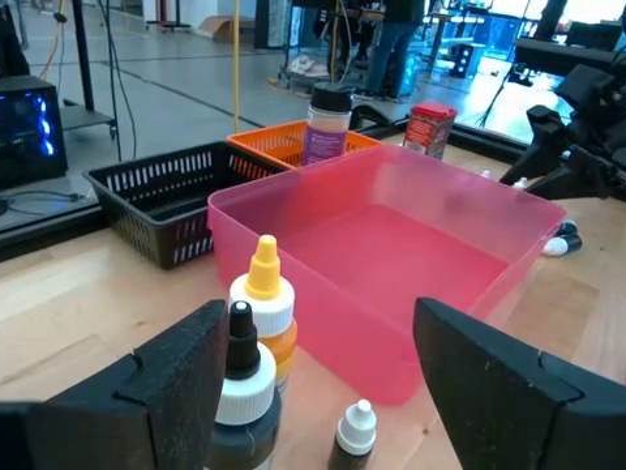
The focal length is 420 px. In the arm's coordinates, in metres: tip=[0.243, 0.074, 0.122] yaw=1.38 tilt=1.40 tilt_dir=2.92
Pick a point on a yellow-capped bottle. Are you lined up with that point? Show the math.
Yellow-capped bottle: at (266, 293)
Where the gripper would land if lowered vertically: below the picture
Error right in the picture ~ -0.010 m
Error up in the picture ~ 0.051 m
Picture right, in the arm's axes = (cos(yaw), sin(yaw)) = (cos(1.38), sin(1.38)) = (0.190, 0.982)
Picture up, in the arm's axes = (-sin(yaw), cos(yaw)) = (-0.982, 0.190)
Move = error right * picture right + error up * picture up = -0.010 * (0.190, 0.982) + 0.051 * (-0.982, 0.190) = (-0.052, 0.000) m
Target = tip + move = (0.243, 0.074) + (-0.052, 0.000) = (0.191, 0.074) m
Length of the move = sqrt((-0.052)**2 + 0.000**2) = 0.052 m
Lined up (within 0.02 m)? 0.052 >= 0.02, so no
